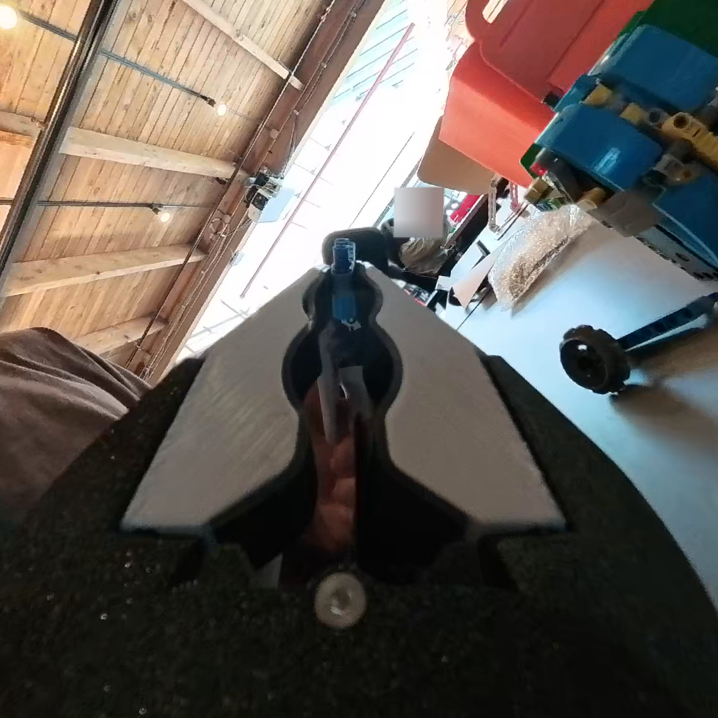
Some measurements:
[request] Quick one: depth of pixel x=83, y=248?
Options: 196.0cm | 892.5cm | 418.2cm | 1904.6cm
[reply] 418.2cm
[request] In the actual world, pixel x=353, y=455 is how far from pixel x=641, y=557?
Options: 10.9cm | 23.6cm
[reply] 23.6cm
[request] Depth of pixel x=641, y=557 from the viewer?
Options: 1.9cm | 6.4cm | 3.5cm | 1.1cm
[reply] 6.4cm
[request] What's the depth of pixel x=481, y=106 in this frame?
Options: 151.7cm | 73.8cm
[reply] 73.8cm
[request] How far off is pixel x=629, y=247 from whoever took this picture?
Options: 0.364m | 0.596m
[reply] 0.364m
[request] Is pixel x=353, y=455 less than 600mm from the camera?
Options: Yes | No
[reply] Yes
